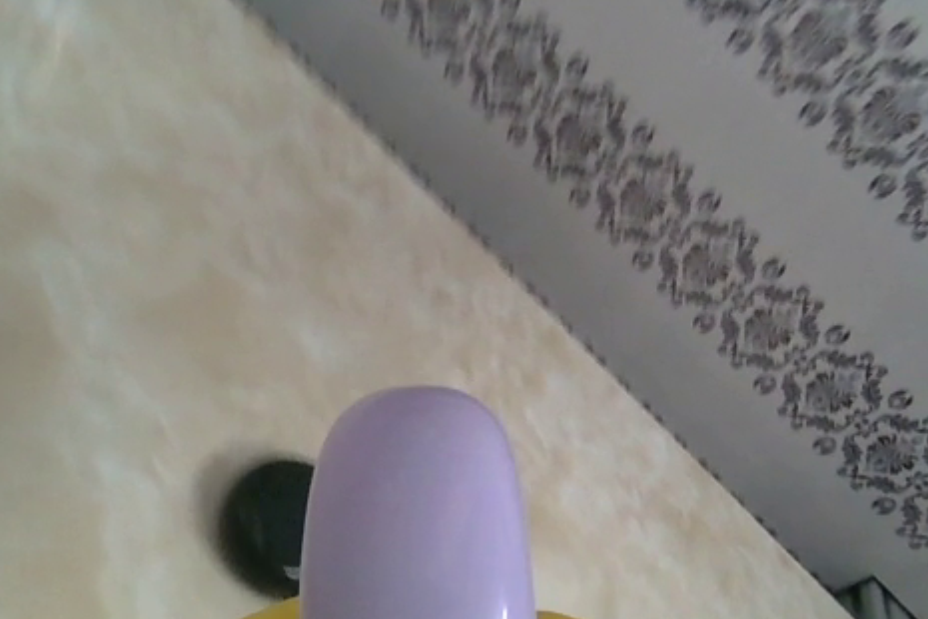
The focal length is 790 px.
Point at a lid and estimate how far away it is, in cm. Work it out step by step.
Location: (416, 548)
Opposite edges: (306, 533), (525, 533)
Apparent size = 525 - 306 = 219 px
True size ≈ 1.9 cm
Depth = focal length × true size / apparent size = 790 × 1.9 / 219 = 6.9 cm
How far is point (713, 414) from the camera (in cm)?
55.3
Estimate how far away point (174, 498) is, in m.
0.247
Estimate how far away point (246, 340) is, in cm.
31.0
